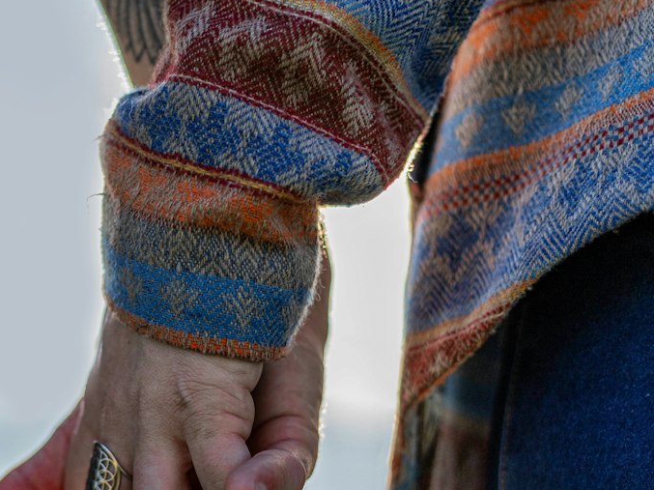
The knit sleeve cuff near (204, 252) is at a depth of 847 mm.
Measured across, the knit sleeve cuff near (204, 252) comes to 110 mm.
